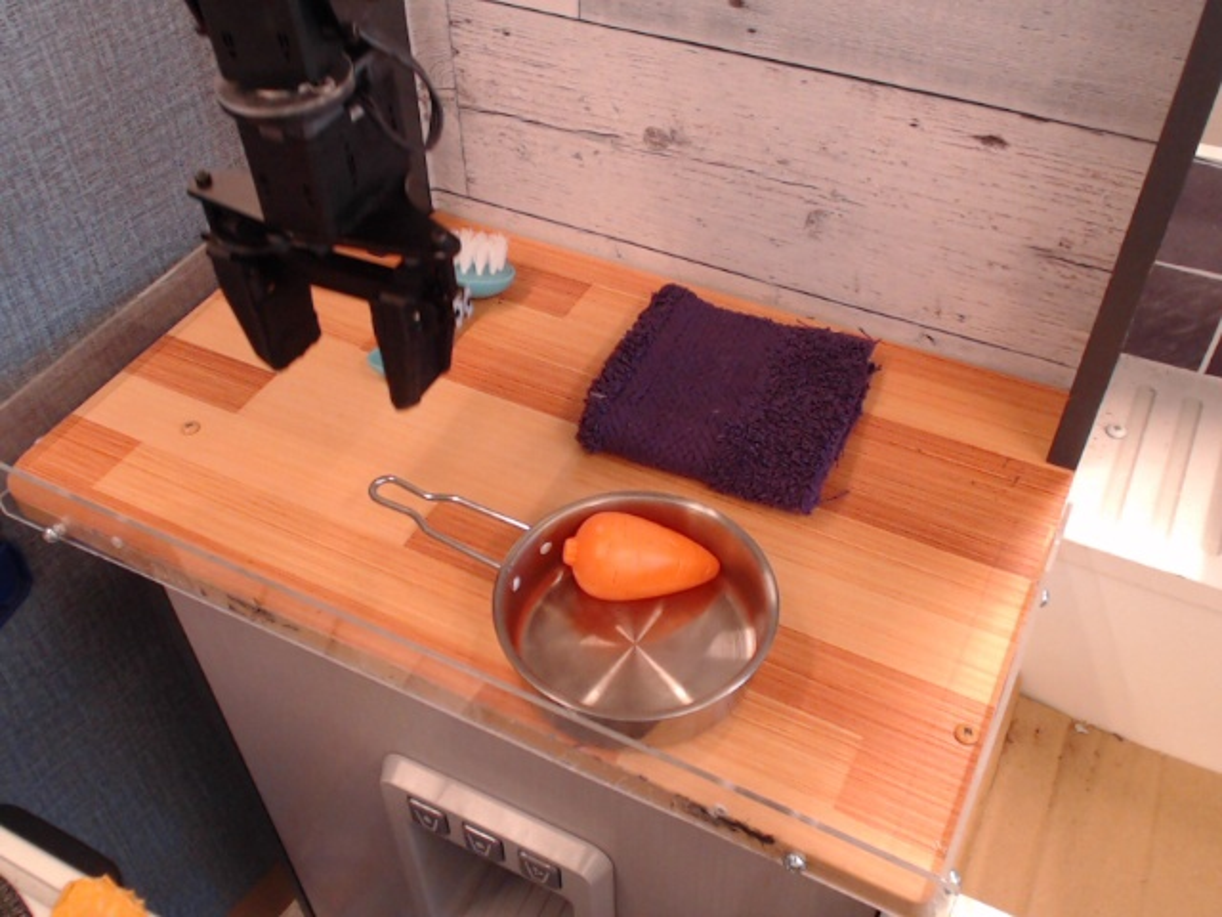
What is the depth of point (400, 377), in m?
0.390
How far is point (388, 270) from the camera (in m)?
0.383
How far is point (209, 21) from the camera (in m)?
0.326
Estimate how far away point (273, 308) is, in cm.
41.2
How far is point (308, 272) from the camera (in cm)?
39.0
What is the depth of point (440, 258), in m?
0.359
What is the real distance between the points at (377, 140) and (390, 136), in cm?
0.7
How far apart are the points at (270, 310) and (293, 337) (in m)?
0.018
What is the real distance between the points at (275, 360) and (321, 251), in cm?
5.0
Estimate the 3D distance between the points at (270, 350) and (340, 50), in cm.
11.5
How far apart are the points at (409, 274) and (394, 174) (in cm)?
4.0
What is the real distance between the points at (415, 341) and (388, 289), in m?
0.019
